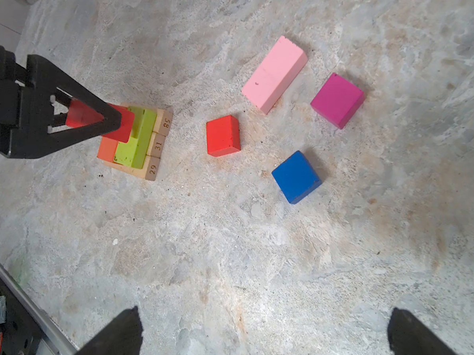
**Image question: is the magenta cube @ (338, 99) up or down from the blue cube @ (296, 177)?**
up

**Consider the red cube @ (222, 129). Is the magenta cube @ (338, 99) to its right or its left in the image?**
right

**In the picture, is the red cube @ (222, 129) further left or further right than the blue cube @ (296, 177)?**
left

